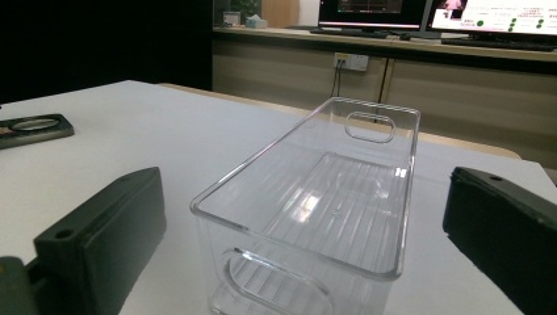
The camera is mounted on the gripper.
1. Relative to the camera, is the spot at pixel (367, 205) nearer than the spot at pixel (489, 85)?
yes
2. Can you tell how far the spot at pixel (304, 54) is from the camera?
5.1 feet
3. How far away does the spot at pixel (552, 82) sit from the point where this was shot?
3.9 feet
